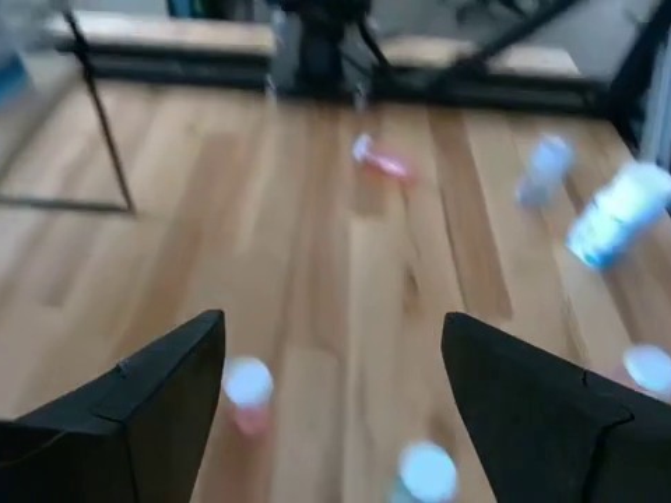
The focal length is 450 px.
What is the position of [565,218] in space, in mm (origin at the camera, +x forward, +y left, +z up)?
(450, -219, 32)

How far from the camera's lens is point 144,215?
404mm

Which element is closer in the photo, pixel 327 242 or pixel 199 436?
pixel 199 436

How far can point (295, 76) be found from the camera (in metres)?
0.541

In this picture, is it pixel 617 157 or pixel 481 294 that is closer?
pixel 481 294

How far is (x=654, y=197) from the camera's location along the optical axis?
1.175 ft

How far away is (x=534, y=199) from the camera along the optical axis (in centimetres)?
45.7

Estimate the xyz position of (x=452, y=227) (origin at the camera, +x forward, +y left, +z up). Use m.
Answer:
(0.429, -0.107, 0.023)

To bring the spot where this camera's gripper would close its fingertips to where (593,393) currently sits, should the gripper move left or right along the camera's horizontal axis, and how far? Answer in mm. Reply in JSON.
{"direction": "right", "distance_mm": 36}

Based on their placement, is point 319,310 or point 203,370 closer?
point 203,370

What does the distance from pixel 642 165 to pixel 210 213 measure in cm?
36.1

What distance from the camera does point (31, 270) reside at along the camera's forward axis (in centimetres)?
35.2

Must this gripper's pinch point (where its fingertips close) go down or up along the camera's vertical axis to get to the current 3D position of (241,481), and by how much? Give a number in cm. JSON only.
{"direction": "down", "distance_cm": 12.0}

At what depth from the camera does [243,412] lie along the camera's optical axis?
26.2 cm

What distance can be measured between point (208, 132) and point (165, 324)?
0.248m

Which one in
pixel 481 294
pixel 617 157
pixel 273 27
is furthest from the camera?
pixel 273 27

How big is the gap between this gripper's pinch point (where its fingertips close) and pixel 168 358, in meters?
0.046

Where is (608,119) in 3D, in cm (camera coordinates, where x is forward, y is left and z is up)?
(56.9, -32.8, 15.9)

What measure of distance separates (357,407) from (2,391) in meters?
0.241

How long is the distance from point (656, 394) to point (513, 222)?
199 millimetres

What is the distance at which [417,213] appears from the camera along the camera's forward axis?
43.7 centimetres

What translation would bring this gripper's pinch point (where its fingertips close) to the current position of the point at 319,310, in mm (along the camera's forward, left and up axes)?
(245, 15, -26)

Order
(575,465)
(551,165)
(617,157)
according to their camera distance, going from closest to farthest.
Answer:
(575,465), (551,165), (617,157)

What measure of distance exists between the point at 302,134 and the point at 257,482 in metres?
0.359

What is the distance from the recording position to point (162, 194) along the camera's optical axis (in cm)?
42.4

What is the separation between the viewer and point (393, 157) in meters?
0.483

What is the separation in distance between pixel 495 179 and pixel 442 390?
0.821ft
